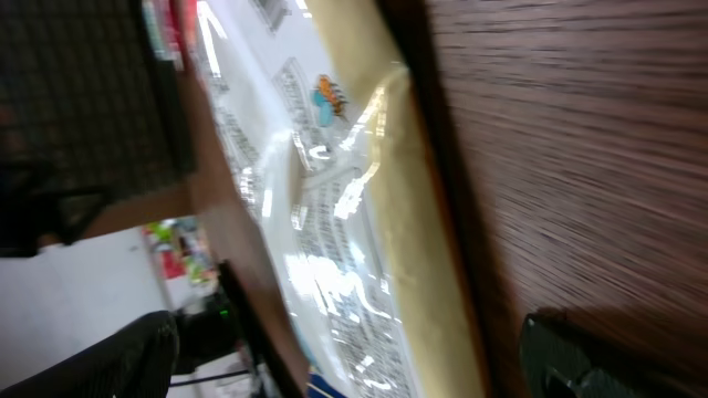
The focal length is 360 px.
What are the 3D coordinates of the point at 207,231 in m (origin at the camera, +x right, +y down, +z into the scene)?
(-0.317, 0.074, 0.794)

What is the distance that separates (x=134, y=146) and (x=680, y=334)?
67.5cm

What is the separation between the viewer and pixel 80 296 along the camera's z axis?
93.88 inches

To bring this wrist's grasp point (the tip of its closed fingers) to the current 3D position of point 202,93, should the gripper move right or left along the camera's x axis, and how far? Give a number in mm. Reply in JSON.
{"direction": "left", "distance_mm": 171}

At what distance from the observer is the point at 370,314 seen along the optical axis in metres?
0.123

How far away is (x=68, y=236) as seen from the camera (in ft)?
1.251

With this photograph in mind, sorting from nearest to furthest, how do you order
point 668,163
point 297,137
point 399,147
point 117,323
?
point 668,163 → point 399,147 → point 297,137 → point 117,323

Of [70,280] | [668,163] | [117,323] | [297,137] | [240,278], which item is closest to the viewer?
[668,163]

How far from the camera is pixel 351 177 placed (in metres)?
0.113

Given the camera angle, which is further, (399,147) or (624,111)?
(399,147)

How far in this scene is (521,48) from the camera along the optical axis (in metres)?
0.077

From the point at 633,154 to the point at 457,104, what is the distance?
43 millimetres

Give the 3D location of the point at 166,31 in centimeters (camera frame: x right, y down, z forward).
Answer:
(-22.9, -20.8, 44.2)

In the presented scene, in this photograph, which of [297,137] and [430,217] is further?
[297,137]

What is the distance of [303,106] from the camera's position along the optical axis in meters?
0.128

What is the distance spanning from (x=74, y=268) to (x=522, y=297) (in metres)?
2.930

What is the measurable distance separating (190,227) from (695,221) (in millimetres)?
2301

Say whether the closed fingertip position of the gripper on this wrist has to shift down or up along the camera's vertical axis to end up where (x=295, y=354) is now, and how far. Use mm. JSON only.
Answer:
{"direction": "down", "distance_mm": 118}

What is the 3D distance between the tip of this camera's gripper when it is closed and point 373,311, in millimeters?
27

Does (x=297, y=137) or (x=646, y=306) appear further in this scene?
(x=297, y=137)

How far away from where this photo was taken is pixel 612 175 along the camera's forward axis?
68mm

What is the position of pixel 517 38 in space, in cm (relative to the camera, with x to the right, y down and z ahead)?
(3.6, -3.5, 7.7)

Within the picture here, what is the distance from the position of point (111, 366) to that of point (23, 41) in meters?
0.631

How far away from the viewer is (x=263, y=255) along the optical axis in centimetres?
35.8

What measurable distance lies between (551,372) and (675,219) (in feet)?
0.140

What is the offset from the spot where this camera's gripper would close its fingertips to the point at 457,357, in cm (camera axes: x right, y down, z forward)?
(3.1, 1.2, 0.9)

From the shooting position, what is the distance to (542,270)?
8.7 centimetres
